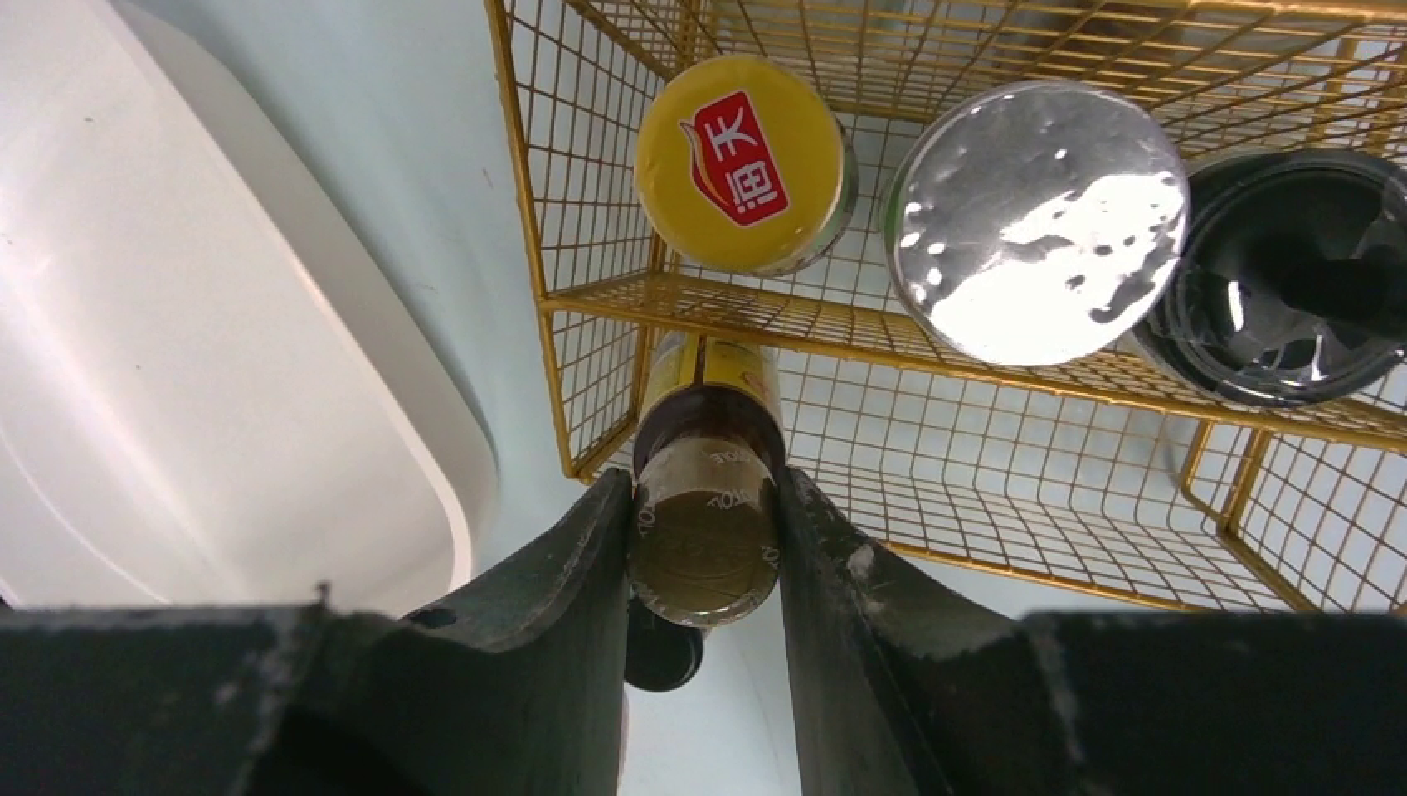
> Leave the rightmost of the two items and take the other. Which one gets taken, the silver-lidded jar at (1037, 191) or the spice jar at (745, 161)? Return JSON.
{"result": "the spice jar"}
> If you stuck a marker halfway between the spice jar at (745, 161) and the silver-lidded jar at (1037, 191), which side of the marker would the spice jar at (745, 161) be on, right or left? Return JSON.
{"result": "left"}
